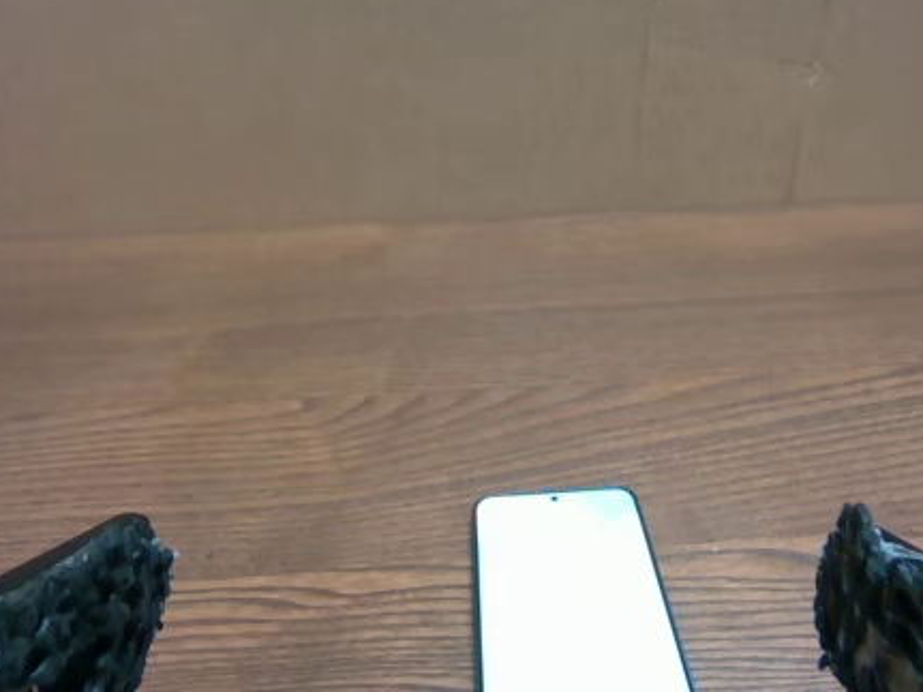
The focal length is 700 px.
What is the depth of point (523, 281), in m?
0.524
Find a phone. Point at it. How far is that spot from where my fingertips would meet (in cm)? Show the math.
Where the fingertips would meet: at (495, 554), depth ≈ 9.5 cm
Phone: at (575, 615), depth ≈ 27.0 cm
Forward = object depth - fingertip depth = 27.0 - 9.5 = 17.5 cm
Right of the fingertips ≈ 2.9 cm
Down from the fingertips ≈ 8.6 cm
Distance = sqrt(forward^2 + right^2 + down^2) = sqrt(17.5^2 + 2.9^2 + 8.6^2) = 19.7 cm
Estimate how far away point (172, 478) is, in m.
0.350
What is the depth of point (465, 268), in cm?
54.3
